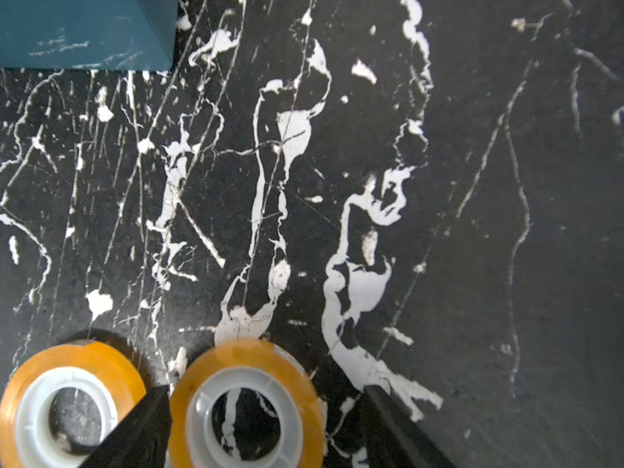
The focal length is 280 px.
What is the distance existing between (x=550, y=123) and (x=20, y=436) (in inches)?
8.71

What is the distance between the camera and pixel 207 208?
4.12 inches

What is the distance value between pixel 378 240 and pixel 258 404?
0.233ft

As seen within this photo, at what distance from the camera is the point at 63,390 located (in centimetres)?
9.2

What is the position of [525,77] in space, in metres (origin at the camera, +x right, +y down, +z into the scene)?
(0.078, -0.054, 0.120)

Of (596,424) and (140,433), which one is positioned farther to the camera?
(596,424)

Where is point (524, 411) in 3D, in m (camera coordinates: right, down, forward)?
(0.070, 0.056, 0.105)

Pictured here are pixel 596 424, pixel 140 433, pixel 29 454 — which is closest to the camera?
pixel 140 433

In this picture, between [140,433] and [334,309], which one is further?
[334,309]

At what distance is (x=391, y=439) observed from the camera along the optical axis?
0.085 m

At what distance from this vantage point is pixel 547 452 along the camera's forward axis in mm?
104

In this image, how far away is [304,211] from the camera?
0.107m

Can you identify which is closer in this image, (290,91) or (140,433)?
(140,433)

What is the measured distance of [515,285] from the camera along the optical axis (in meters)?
0.110

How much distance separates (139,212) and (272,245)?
5.5 cm

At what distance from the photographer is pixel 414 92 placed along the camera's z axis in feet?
0.380

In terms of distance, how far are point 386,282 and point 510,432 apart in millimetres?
61

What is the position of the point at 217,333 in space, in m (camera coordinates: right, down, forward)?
(-0.036, 0.035, 0.099)

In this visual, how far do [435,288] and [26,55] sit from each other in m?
0.182

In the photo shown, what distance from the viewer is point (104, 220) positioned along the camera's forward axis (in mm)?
101

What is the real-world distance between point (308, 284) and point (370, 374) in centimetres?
3.7

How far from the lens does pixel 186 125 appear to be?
108 millimetres

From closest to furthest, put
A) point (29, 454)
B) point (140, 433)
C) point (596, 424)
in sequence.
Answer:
point (140, 433), point (29, 454), point (596, 424)
